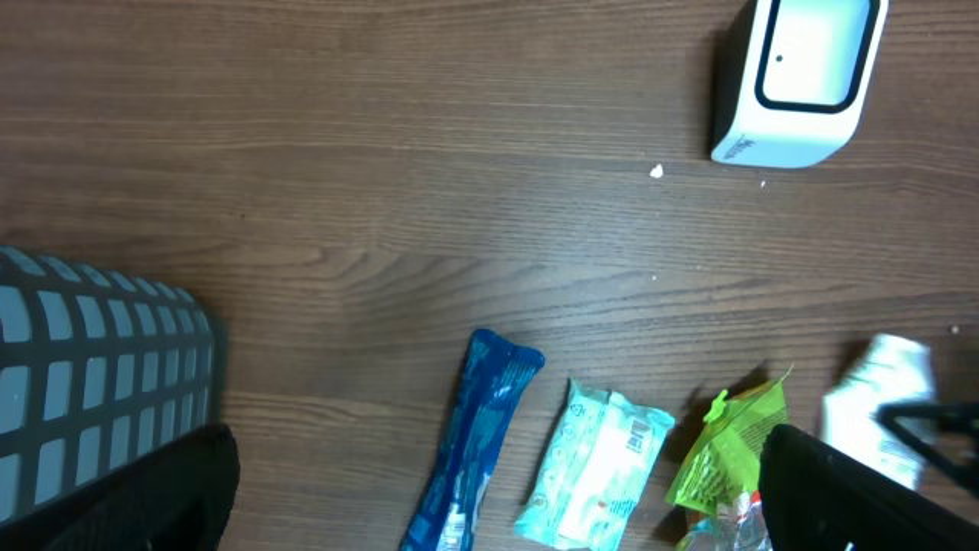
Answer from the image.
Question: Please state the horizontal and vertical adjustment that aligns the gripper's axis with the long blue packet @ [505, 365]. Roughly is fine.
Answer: Right: 0.01 m, down: 0.15 m.

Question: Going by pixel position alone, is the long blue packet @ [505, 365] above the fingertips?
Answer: Yes.

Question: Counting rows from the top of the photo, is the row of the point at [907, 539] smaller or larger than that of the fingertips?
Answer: Larger.

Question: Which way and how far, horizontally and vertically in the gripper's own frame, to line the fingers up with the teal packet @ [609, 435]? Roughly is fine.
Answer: Right: 0.09 m, down: 0.20 m.

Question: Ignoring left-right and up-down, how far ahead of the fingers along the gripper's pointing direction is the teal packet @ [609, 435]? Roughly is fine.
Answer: About 0.21 m.

